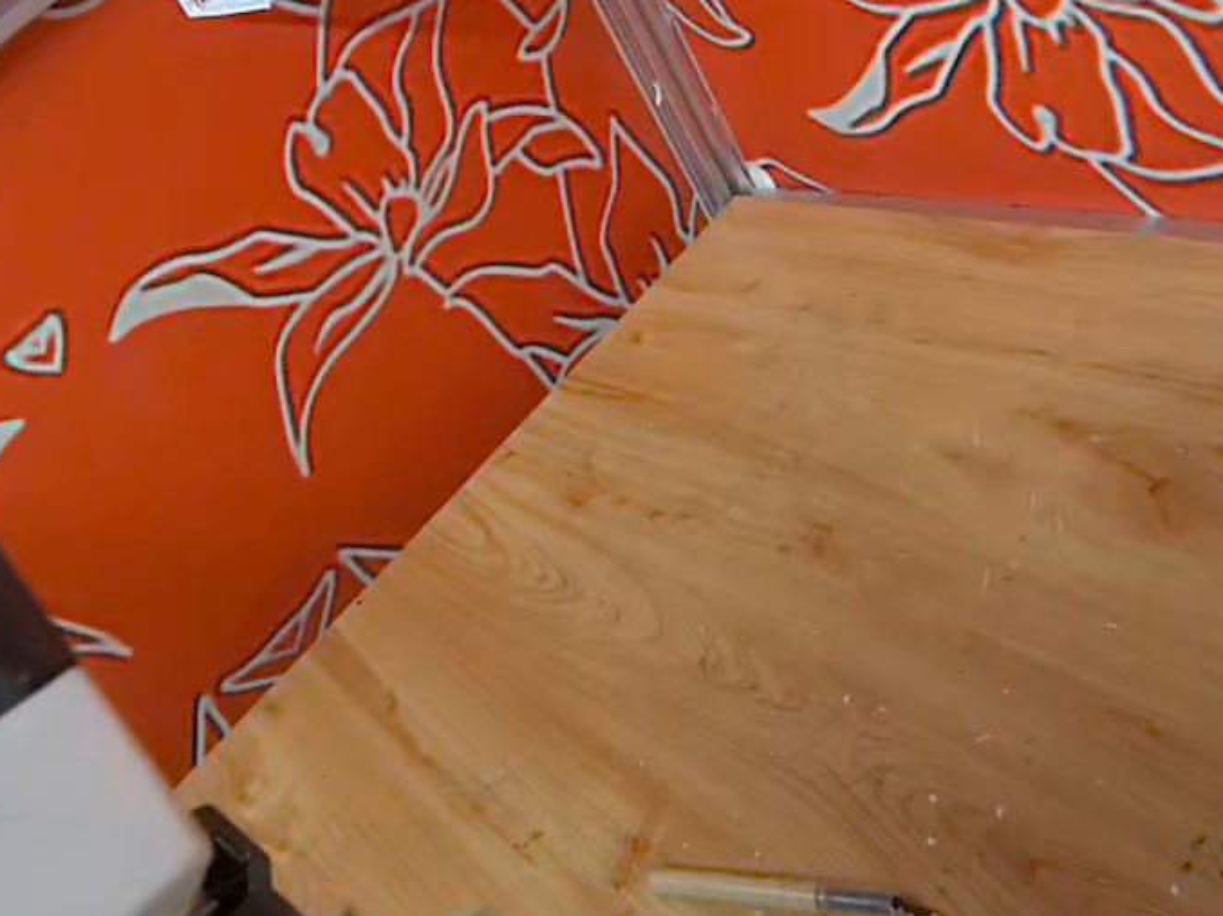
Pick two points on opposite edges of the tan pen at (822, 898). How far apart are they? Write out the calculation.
True span ≈ 12.1 cm
Opposite edges: (649, 877), (934, 912)
Apparent span = √((934 - 649)² + (912 - 877)²) = 287 px
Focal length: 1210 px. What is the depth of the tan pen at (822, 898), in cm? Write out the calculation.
Distance = focal length × true span / apparent span = 1210 × 12.1 / 287 = 51.0 cm
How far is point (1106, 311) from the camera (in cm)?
64.6
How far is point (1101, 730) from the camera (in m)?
0.479
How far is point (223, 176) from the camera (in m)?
0.799
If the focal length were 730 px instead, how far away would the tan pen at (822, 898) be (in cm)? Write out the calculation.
Distance = focal length × true span / apparent span = 730 × 12.1 / 287 = 30.8 cm
